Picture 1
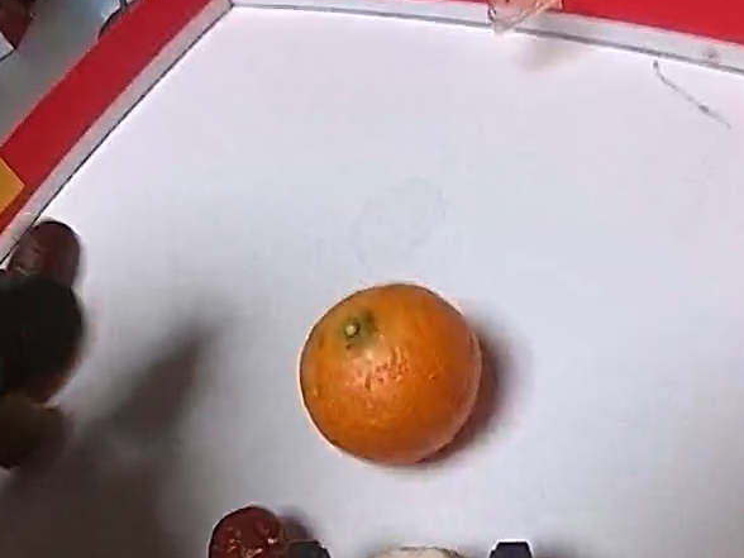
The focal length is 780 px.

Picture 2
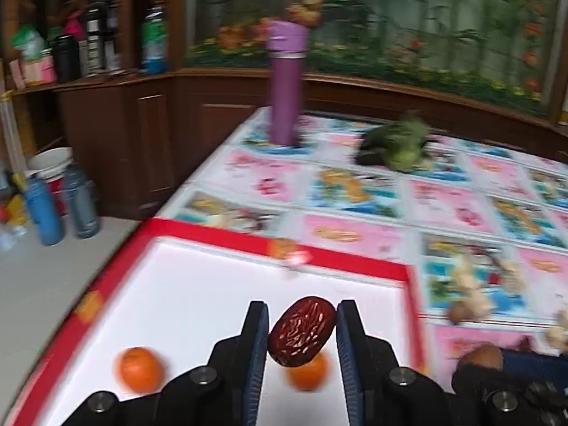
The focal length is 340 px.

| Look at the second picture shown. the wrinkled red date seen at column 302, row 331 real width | 1.9 centimetres |
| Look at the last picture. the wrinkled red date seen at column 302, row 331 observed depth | 11.7 centimetres |
